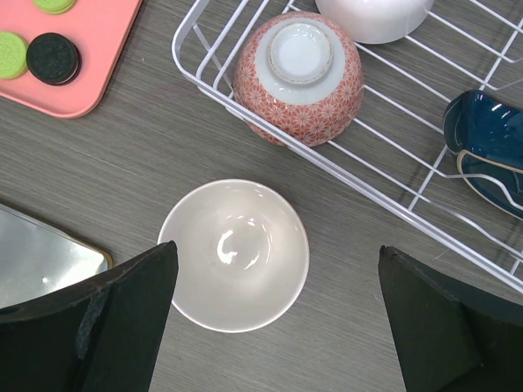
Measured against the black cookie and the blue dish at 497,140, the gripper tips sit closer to the blue dish.
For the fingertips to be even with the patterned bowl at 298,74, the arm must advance 6.3 inches.
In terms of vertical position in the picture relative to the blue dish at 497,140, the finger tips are further down.
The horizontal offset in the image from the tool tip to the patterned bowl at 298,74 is 0.5 inches to the right.
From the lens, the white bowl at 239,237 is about 12.5 inches away.
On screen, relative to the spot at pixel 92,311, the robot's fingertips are higher.
